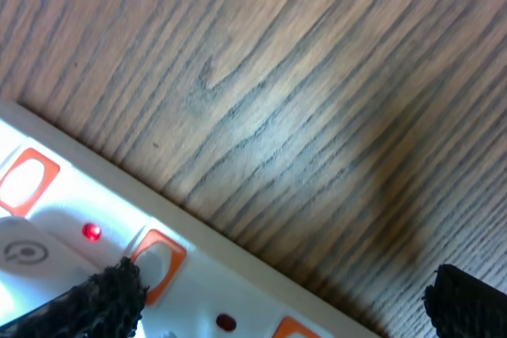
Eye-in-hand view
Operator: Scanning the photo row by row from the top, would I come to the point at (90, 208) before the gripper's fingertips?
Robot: Yes.
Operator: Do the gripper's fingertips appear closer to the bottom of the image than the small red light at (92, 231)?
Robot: Yes.
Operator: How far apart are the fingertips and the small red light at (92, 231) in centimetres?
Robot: 6.8 cm.
